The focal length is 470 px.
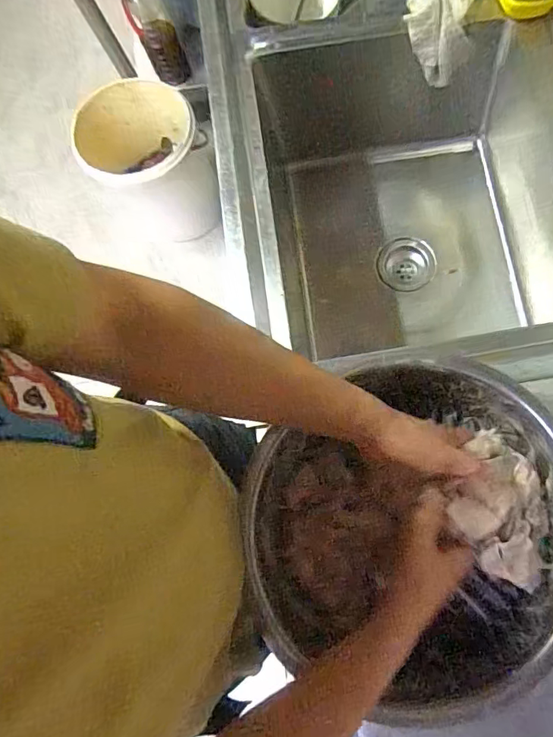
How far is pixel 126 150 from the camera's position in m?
1.66

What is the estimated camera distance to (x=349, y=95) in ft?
2.82

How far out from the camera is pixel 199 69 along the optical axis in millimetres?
1623

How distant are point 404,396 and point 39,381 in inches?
13.89

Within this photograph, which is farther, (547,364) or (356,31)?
(356,31)

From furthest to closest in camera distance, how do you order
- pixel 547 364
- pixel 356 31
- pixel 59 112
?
pixel 59 112
pixel 356 31
pixel 547 364

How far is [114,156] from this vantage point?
1.68m

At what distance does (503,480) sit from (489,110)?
0.77 m

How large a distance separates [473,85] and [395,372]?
2.077ft

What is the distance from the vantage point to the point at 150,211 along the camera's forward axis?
1.74 metres

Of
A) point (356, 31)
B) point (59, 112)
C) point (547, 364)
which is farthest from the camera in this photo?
point (59, 112)

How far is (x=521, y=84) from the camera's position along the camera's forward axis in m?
0.82

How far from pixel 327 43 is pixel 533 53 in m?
0.35

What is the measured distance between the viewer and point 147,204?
5.676 feet

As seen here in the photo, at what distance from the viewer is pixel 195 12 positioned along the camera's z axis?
60.31 inches

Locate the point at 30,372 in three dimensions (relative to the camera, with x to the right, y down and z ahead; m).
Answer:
(-0.114, 0.006, 0.275)

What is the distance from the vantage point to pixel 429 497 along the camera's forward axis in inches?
17.57

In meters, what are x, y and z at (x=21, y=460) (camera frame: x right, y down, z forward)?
(-0.110, 0.046, 0.252)

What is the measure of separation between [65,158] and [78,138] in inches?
6.68

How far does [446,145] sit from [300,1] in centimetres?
48.5

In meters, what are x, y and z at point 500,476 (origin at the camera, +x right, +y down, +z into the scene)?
(0.235, 0.113, 0.434)
